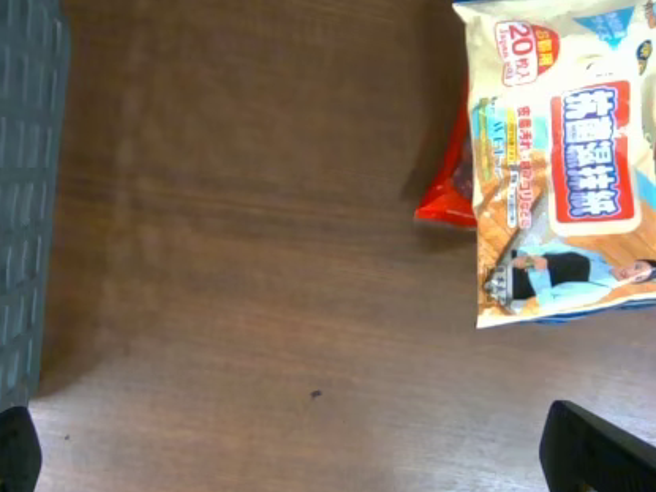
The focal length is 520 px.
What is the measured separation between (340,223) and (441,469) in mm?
216

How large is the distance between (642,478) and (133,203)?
0.368m

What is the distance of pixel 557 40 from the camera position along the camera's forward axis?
0.309m

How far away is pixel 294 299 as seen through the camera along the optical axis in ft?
1.299

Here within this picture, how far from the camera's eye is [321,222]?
15.35 inches

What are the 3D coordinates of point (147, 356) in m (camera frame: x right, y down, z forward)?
(-0.143, 0.087, 0.395)

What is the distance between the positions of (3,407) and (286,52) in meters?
0.318

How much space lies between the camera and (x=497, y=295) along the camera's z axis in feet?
1.095

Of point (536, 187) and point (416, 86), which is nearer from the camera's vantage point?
point (536, 187)

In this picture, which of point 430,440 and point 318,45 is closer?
point 318,45

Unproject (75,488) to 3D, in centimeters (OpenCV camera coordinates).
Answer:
(-20.9, 20.0, 40.6)

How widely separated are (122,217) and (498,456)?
13.88 inches

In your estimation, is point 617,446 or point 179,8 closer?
point 617,446

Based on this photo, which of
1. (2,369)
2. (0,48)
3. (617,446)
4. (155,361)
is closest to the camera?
(617,446)

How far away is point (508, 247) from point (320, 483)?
9.51 inches

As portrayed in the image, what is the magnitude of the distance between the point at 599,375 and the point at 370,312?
18.9 centimetres

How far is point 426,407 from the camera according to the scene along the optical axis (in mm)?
412

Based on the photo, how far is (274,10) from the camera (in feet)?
1.212

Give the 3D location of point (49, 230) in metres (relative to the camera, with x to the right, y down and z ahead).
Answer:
(-0.211, -0.012, 0.375)

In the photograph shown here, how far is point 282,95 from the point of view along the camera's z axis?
1.237 ft

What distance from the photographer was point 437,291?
401 millimetres

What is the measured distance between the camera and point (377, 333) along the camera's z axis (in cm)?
40.2

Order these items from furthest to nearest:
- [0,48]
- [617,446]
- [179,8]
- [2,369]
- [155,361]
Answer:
1. [155,361]
2. [179,8]
3. [2,369]
4. [0,48]
5. [617,446]
